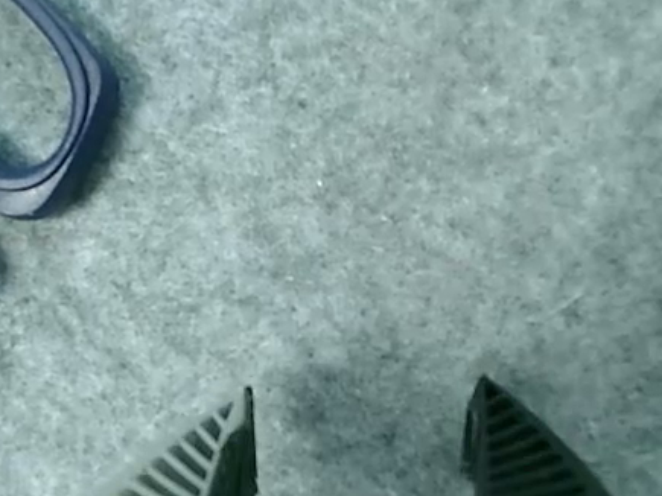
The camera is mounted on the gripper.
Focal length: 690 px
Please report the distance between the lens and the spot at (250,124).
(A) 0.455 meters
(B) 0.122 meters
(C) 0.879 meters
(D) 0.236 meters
B

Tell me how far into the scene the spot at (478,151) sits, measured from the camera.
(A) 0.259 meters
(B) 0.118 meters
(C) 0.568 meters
B

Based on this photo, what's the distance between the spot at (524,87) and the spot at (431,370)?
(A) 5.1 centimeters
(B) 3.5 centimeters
A

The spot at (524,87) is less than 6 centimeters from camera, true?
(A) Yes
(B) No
B

